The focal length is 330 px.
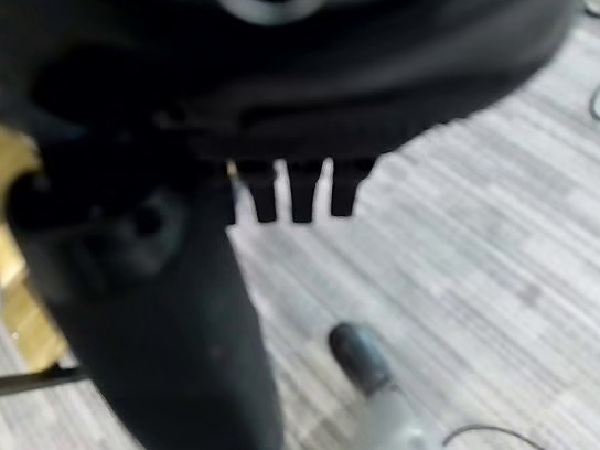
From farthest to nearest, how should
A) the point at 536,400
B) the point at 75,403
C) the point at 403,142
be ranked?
the point at 75,403, the point at 536,400, the point at 403,142

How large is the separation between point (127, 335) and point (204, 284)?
0.018m

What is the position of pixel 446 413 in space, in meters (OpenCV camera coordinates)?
(0.219, 0.282, 0.493)

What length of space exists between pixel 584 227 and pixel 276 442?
61.2 centimetres

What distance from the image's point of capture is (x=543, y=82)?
0.579m

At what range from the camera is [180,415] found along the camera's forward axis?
0.081 meters

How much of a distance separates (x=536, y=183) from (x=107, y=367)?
0.648 m

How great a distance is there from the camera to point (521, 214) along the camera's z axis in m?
0.537

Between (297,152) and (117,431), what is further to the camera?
(117,431)

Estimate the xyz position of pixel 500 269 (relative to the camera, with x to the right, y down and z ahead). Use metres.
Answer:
(0.319, 0.071, 0.524)

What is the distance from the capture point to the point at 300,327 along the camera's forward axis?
1.872 ft

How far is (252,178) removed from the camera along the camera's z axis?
4.31 inches

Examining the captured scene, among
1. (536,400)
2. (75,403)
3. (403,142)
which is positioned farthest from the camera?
(75,403)

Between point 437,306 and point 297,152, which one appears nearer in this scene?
point 297,152

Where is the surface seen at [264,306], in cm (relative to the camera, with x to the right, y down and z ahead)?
(-6.4, 14.7, 59.5)

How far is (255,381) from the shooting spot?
0.292ft

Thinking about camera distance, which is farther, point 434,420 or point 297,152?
point 434,420

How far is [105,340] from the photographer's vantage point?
0.219ft

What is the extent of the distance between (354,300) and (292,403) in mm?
196

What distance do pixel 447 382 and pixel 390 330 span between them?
108mm

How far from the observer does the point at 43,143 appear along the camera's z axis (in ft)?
0.198

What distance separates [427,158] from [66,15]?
61.4 cm

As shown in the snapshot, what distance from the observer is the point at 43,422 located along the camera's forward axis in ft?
2.092
